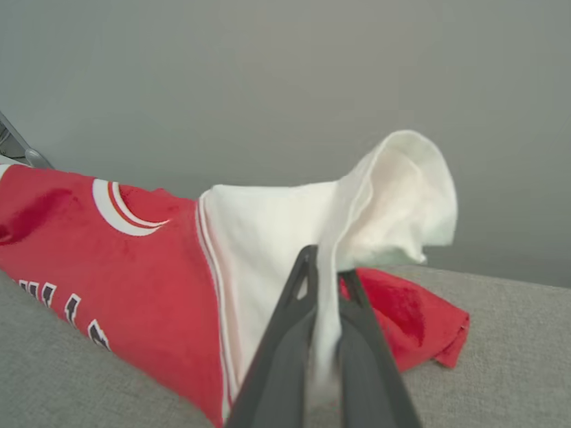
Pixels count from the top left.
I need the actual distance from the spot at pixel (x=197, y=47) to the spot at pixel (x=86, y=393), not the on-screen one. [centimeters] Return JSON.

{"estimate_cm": 31.8}

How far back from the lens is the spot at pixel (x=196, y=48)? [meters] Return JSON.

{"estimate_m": 0.356}

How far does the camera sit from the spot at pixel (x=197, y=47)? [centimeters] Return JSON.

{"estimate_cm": 35.4}

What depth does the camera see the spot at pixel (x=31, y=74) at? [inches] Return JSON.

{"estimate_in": 18.4}

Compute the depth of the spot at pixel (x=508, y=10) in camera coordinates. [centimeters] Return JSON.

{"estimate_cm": 24.0}

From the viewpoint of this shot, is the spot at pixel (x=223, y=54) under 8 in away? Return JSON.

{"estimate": false}

